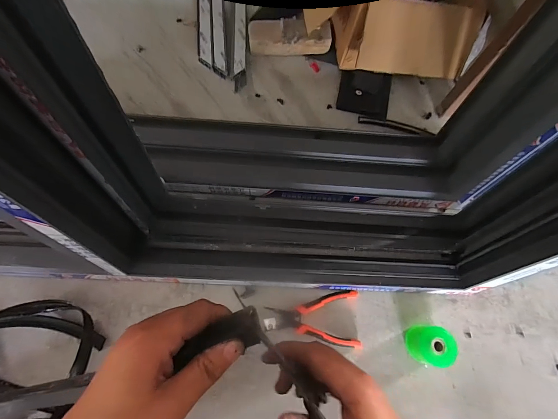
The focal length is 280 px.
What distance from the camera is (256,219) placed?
0.528m

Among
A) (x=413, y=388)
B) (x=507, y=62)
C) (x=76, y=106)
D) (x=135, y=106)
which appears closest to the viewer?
(x=76, y=106)

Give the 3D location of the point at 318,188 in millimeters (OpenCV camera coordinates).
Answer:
(79, -43, 572)

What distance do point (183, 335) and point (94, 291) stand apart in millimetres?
409

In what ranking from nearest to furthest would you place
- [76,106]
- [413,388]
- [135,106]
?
[76,106]
[413,388]
[135,106]

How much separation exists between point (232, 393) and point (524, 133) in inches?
23.54

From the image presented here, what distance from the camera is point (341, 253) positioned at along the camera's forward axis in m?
0.514

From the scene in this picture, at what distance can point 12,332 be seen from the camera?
0.485m

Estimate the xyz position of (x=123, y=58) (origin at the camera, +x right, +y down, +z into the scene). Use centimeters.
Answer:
(-37.2, -36.2, 68.2)

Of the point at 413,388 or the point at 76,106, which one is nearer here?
the point at 76,106

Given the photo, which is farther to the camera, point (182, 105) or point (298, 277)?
point (182, 105)

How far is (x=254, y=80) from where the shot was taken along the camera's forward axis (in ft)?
2.248

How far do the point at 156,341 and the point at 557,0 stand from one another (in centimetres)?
55.9

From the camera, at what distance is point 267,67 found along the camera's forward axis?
2.295 feet

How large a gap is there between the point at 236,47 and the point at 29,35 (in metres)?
0.545

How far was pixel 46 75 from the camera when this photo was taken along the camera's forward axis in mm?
256

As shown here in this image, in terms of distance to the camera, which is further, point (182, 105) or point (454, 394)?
point (182, 105)

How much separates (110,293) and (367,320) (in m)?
0.462

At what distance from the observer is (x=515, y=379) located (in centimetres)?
49.7

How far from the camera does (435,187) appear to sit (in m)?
0.570

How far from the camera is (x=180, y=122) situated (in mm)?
596

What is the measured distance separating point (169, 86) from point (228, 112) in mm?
162

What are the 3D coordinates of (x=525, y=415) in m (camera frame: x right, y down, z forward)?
(0.412, 0.345, 0.477)
